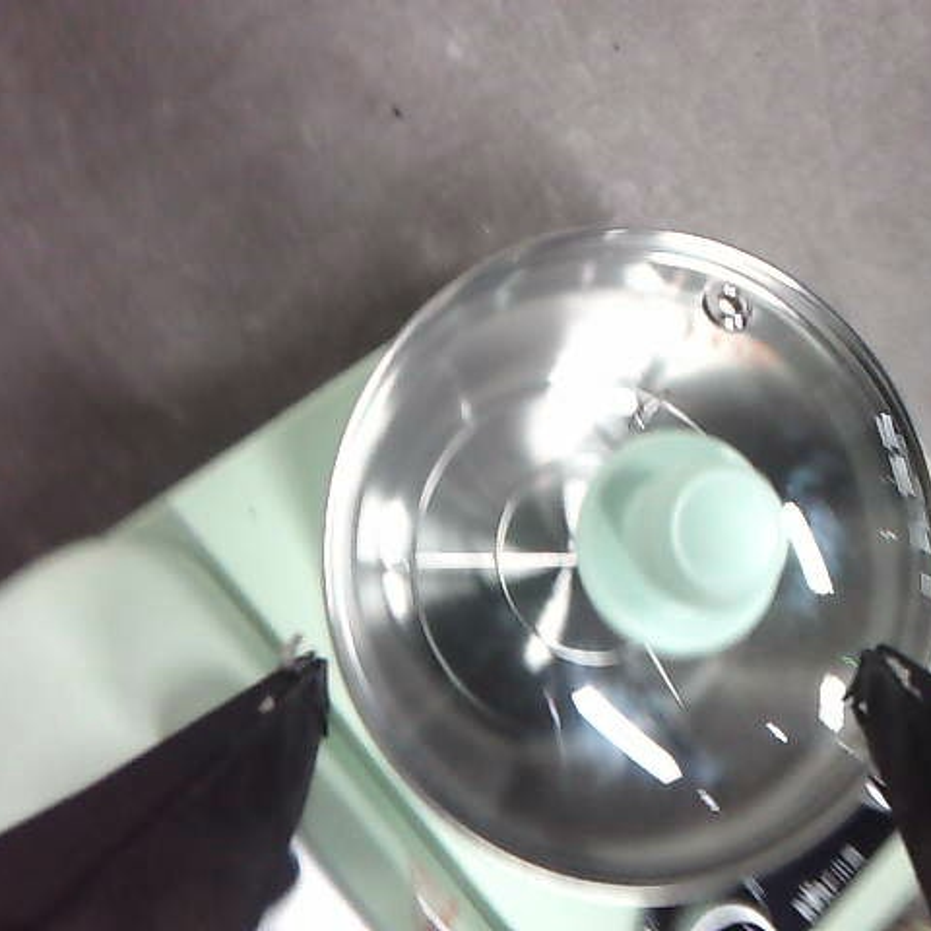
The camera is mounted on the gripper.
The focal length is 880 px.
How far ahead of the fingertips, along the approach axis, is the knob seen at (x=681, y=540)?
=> 5.1 cm
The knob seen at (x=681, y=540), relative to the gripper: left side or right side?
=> right
